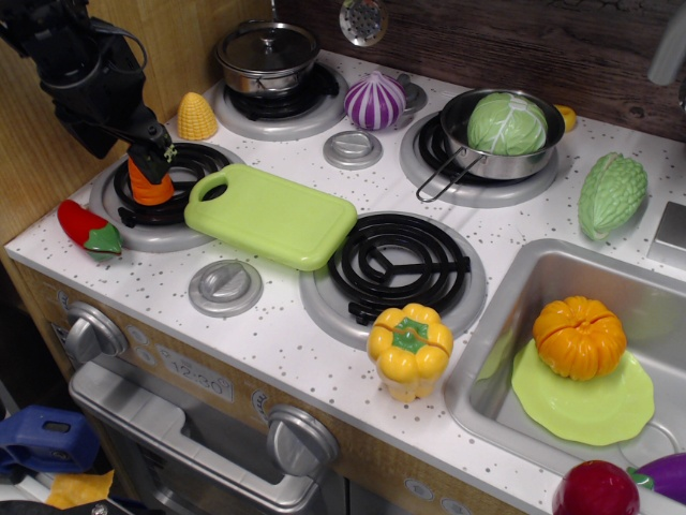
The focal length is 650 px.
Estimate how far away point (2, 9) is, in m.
0.33
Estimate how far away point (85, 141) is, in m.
0.48
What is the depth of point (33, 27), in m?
0.37
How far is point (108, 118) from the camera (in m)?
0.43
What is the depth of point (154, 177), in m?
0.47
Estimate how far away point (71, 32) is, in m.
0.37
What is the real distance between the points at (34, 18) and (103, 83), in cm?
5.6
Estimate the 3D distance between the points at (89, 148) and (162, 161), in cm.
6.1
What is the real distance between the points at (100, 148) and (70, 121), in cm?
4.1
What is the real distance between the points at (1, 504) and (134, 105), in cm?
26.8
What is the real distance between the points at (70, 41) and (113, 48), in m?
0.04
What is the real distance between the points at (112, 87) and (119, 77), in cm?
0.8
